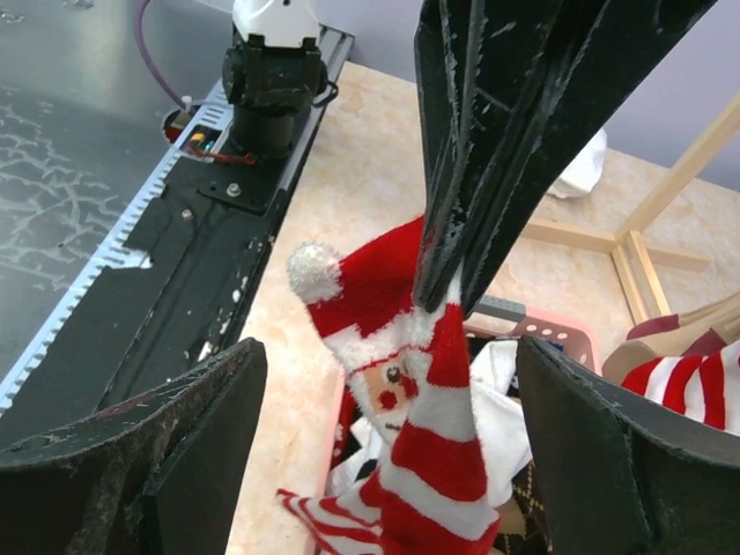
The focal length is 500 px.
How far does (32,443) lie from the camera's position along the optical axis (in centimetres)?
7.7

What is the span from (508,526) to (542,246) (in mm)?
354

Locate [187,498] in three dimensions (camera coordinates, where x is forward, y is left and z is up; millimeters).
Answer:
(95, 34, -41)

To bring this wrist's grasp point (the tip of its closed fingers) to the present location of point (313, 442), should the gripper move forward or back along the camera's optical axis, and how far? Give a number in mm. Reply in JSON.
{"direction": "forward", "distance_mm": 246}

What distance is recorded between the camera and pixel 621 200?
687 mm

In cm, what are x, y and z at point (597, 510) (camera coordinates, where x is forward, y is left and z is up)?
(8.6, -4.1, -4.2)

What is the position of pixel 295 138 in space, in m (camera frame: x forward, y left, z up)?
(0.593, 0.086, 0.163)

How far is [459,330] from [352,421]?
249 millimetres

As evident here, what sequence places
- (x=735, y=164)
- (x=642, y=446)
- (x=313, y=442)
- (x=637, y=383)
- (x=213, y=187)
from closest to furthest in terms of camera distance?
(x=642, y=446) < (x=637, y=383) < (x=313, y=442) < (x=213, y=187) < (x=735, y=164)

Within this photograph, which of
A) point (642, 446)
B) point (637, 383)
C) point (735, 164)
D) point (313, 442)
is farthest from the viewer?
point (735, 164)

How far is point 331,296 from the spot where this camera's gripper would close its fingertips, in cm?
2.4

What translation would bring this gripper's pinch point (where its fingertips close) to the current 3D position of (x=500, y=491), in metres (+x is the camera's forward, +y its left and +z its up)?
(0.162, -0.076, -0.115)

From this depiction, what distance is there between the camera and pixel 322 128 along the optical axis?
628 mm

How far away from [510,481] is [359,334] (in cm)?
21.9

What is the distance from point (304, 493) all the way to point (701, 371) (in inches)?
11.36

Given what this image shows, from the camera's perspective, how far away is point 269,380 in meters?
0.418

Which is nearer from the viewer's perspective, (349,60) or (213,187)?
(213,187)

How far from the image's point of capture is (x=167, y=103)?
0.580 meters

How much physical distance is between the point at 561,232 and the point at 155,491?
1.900 feet

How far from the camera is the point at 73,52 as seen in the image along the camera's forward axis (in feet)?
1.944

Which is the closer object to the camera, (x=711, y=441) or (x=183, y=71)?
(x=711, y=441)

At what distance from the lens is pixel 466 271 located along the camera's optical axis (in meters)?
0.114

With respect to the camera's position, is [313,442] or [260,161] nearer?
[313,442]

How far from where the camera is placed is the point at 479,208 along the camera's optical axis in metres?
0.105

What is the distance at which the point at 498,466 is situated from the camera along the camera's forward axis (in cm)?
31.3

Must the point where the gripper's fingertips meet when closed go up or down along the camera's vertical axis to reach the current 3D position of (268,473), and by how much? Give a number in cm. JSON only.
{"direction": "down", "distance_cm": 12.4}

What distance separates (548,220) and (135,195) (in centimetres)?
46.9
